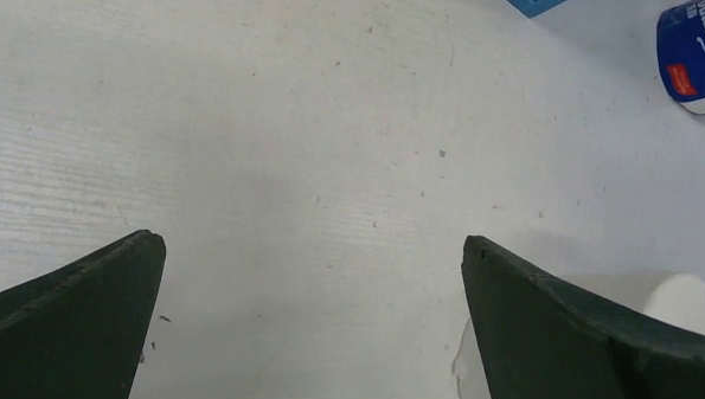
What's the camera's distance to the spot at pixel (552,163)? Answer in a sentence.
The photo places the spot at pixel (552,163) at a depth of 373 millimeters.
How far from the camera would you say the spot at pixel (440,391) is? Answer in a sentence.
From the lens, the spot at pixel (440,391) is about 292 millimeters away.
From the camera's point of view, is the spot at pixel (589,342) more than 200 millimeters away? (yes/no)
No
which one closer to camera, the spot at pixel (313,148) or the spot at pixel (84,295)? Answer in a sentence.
Comparing the spot at pixel (313,148) with the spot at pixel (84,295), the nearer to the camera is the spot at pixel (84,295).
